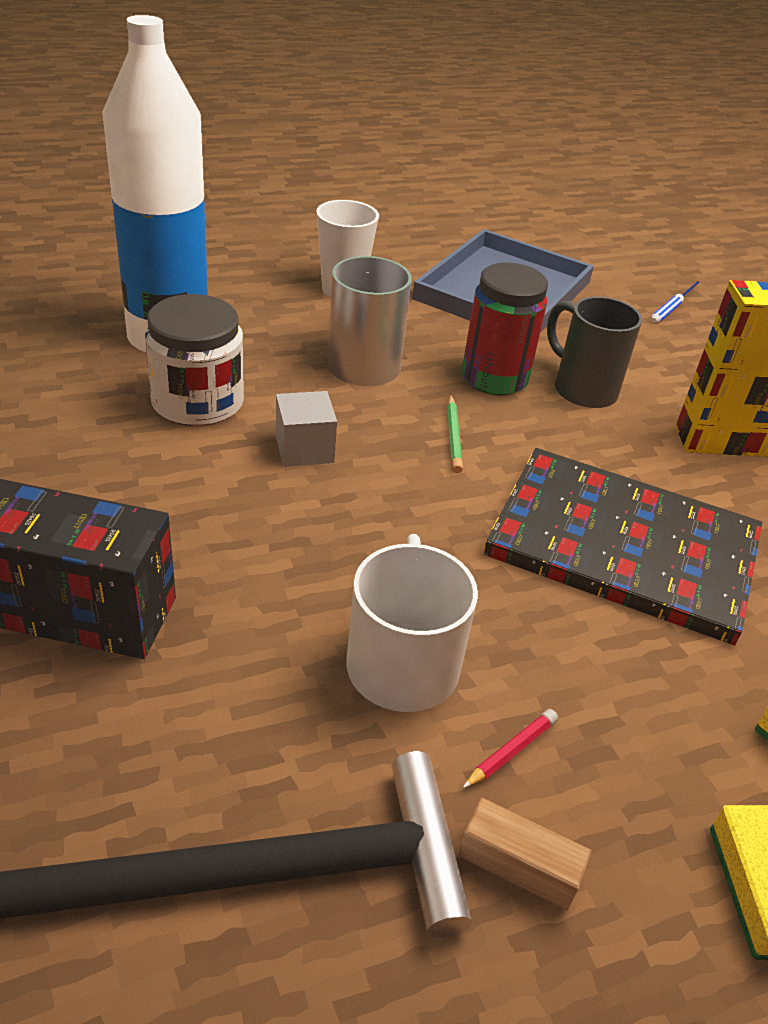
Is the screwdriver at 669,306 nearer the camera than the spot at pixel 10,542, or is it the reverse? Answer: The spot at pixel 10,542
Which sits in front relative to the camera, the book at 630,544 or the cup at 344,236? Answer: The book
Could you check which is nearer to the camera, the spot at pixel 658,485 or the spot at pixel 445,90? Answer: The spot at pixel 658,485
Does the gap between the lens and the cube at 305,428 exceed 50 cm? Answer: Yes
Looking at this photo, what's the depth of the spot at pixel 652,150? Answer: 156.5 cm
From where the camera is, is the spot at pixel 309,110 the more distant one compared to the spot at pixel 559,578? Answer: Yes
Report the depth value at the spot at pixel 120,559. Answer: 62.0 cm
